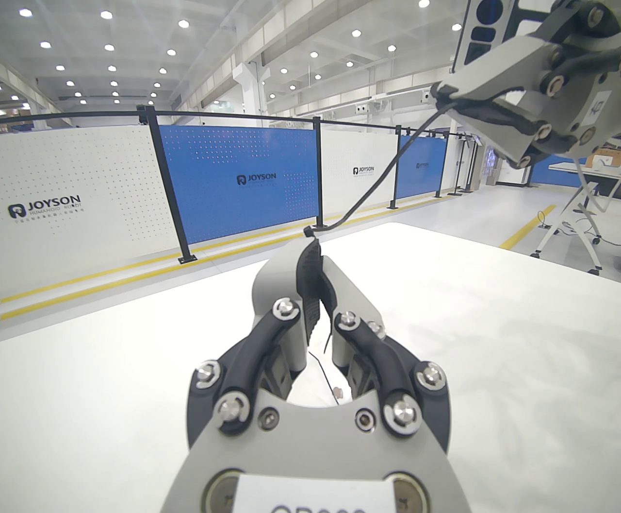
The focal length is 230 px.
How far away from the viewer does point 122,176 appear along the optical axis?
1510mm

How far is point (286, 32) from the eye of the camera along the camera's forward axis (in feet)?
13.166

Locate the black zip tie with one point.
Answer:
[374, 186]

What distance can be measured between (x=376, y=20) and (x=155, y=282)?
5455 mm

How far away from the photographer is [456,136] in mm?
3729

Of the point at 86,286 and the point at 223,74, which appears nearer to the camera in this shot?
the point at 86,286

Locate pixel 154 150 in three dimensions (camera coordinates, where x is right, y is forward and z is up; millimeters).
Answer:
(-1117, 1560, 738)

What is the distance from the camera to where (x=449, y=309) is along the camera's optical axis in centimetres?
34.9

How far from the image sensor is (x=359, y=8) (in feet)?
11.951

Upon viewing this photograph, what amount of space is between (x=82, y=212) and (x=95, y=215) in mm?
72

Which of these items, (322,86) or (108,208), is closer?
(108,208)

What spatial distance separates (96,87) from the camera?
4646mm

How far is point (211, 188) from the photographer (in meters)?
1.893

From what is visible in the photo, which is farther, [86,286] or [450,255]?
[86,286]

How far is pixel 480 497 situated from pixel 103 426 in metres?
0.321

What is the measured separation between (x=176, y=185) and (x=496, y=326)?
6.669 ft

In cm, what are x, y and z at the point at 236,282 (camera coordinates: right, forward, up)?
(-15.2, 45.5, -5.1)

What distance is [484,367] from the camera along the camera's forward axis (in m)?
0.253
